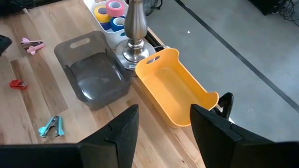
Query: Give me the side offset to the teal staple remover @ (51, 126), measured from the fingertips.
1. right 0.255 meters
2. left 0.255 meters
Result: 2
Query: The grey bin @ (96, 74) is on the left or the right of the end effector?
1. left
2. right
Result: 1
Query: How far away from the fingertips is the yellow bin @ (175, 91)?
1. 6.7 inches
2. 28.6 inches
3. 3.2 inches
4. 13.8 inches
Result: 4
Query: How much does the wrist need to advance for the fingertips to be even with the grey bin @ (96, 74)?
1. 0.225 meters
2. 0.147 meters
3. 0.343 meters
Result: 3
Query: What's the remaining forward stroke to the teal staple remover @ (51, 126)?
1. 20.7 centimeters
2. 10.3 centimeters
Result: 1
